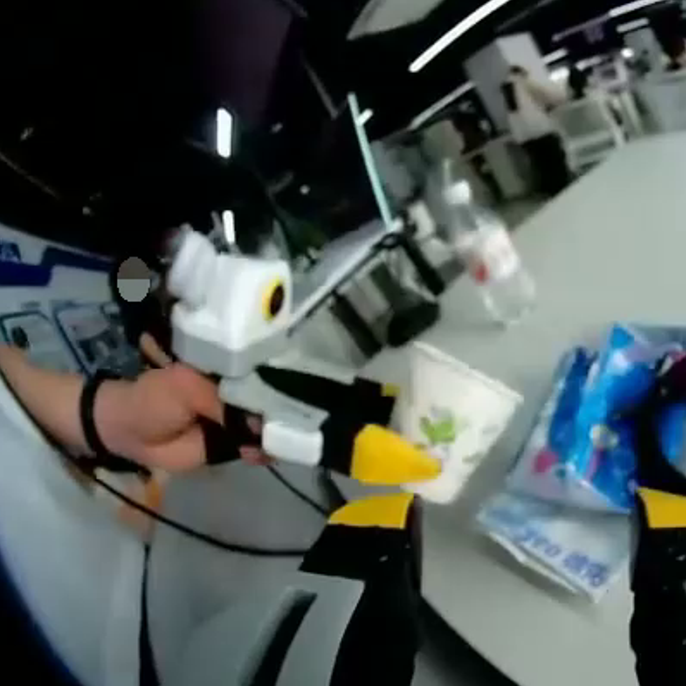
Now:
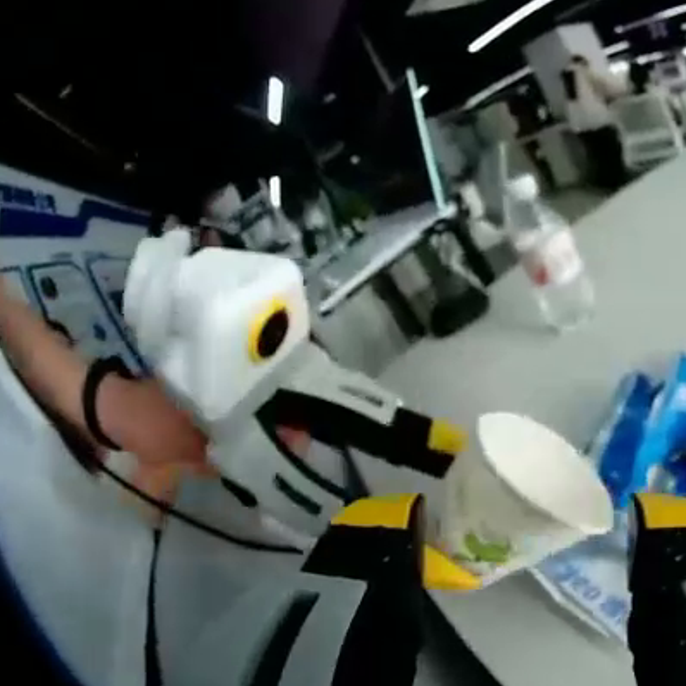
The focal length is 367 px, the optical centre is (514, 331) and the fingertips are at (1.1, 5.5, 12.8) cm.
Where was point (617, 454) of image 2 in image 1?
[562, 420]
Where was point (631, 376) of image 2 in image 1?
[571, 353]
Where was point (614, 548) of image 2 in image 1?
[573, 509]
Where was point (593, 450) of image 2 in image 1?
[541, 422]
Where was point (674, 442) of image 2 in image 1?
[613, 403]
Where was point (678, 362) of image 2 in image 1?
[611, 332]
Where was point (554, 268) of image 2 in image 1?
[492, 264]
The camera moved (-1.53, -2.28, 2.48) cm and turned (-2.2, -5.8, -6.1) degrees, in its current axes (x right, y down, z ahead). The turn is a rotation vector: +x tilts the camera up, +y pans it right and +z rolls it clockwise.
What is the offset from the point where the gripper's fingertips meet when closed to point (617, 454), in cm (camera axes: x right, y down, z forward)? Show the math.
In image 1: (562, 420)
Lens distortion: too large to triangulate
Depth ≈ 22.2 cm
Right of the camera ≈ 6.7 cm
Down from the camera ≈ 8.0 cm
Offset = (right, down, depth) − fingertips = (6.7, 8.0, 22.2) − (1.1, 5.5, 12.8) = (5.6, 2.5, 9.4) cm
Would the fingertips close on that exact spot? no
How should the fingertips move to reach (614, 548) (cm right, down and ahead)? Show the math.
In image 1: (573, 509)
Lens distortion: too large to triangulate
Depth ≈ 18.4 cm
Right of the camera ≈ 5.9 cm
Down from the camera ≈ 12.9 cm
Offset = (right, down, depth) − fingertips = (5.9, 12.9, 18.4) − (1.1, 5.5, 12.8) = (4.8, 7.4, 5.6) cm
Would the fingertips close on that exact spot? no
